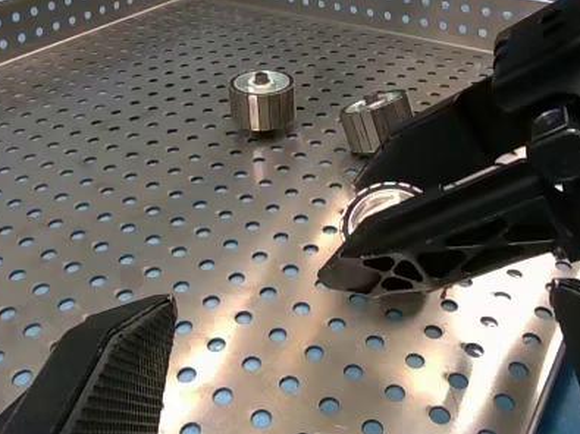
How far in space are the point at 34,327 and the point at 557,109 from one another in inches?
7.00

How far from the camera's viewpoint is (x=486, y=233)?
15.3 cm

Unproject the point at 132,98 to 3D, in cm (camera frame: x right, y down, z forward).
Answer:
(-9.2, -7.0, 34.7)

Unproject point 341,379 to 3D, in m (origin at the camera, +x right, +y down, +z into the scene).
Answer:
(0.016, 0.050, 0.176)

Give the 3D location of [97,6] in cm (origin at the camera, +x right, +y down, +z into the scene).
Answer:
(-14.5, -16.0, 44.4)

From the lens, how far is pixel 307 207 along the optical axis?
0.25 metres

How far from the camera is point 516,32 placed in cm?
15.6

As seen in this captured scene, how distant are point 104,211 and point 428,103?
19.1cm

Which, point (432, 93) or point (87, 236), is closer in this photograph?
point (87, 236)

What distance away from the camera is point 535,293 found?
0.20 m

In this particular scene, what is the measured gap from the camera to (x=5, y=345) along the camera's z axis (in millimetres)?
195

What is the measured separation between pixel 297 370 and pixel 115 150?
0.17m

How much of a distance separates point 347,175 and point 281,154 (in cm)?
3.7

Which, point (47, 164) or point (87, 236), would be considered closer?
point (87, 236)

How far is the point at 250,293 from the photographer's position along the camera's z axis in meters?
0.21

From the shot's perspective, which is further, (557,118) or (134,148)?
(134,148)

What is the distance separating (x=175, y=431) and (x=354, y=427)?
51 mm

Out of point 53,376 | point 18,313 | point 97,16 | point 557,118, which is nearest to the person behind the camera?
point 53,376

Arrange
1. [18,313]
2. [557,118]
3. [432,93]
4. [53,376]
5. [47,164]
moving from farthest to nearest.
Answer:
[432,93], [47,164], [18,313], [557,118], [53,376]

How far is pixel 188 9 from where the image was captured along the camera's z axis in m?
0.48

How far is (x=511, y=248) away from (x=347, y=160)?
5.46 inches

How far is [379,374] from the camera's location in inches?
6.94

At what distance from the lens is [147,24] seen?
45.6cm
